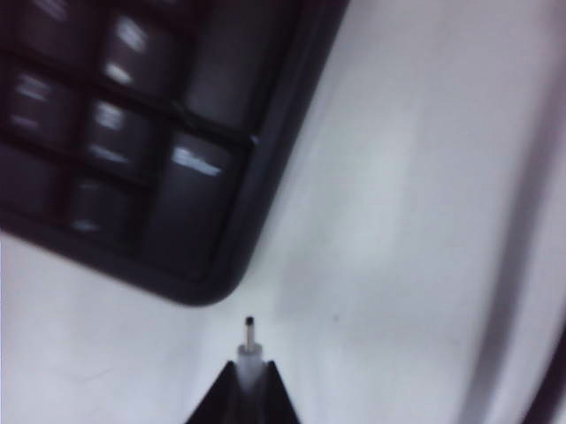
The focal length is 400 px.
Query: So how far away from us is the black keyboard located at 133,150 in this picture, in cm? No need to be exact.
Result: 10 cm.
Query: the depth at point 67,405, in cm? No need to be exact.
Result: 13 cm.
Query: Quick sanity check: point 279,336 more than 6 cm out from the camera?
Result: Yes.
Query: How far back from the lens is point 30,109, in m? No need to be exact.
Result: 0.10 m.
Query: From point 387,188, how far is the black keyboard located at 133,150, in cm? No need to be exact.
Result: 7 cm.
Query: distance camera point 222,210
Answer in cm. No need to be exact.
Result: 10 cm.
